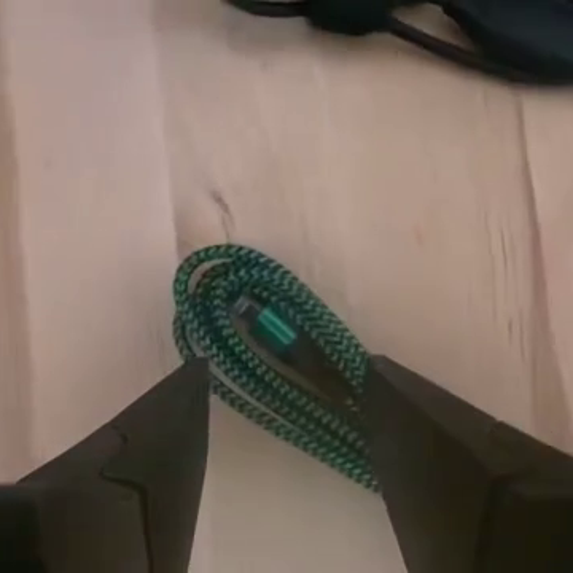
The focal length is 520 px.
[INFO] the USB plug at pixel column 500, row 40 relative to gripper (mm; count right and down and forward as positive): (51, -69, 39)
